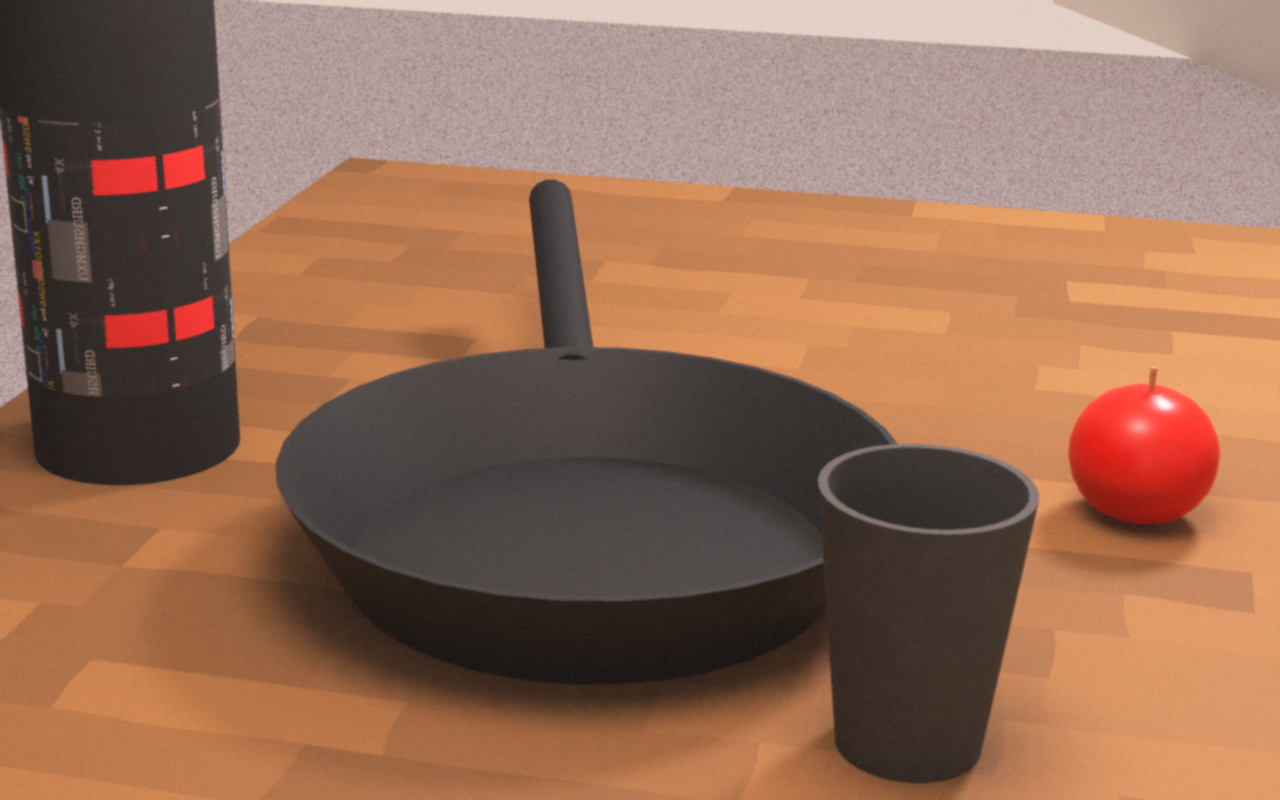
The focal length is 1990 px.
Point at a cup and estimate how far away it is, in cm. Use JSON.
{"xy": [919, 601], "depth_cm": 60.2}
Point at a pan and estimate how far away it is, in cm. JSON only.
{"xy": [575, 497], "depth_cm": 82.3}
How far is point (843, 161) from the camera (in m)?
3.92
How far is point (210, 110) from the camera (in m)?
0.81
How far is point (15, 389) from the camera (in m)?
2.72
